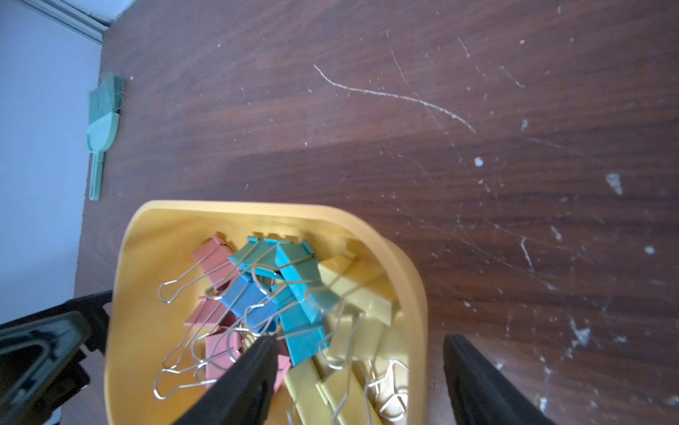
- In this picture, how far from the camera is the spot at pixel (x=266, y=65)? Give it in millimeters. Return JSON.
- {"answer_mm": 238}
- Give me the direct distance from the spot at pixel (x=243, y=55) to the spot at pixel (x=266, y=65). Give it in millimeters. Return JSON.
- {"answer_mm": 43}
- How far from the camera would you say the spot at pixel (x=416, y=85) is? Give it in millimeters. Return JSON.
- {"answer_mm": 161}
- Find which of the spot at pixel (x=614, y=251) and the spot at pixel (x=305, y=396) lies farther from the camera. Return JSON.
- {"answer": "spot at pixel (x=305, y=396)"}
